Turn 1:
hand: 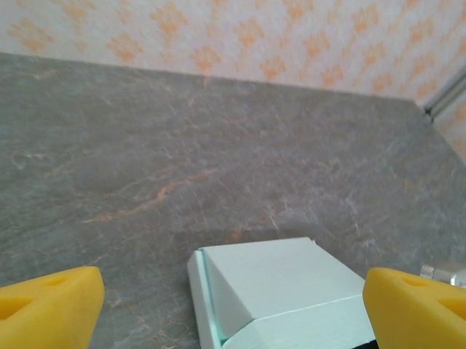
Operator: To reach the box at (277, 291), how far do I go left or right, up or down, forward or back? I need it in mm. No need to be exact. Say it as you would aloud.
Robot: right by thirty-seven millimetres, then down by one hundred twenty millimetres, then forward by one hundred four millimetres
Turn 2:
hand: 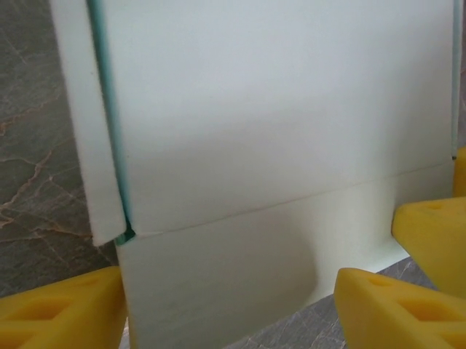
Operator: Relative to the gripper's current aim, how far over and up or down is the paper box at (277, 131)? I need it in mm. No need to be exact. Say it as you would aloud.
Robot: right by thirteen millimetres, then up by forty-six millimetres
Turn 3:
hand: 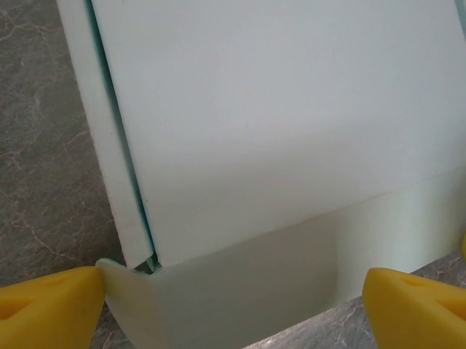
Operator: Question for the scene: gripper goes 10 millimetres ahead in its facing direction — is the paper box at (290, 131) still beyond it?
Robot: yep
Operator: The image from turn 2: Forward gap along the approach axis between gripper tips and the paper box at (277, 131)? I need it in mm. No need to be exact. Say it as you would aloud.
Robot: seventeen millimetres
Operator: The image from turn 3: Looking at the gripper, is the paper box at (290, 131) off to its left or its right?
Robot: right
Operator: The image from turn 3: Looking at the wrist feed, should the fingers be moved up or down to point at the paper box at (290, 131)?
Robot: up
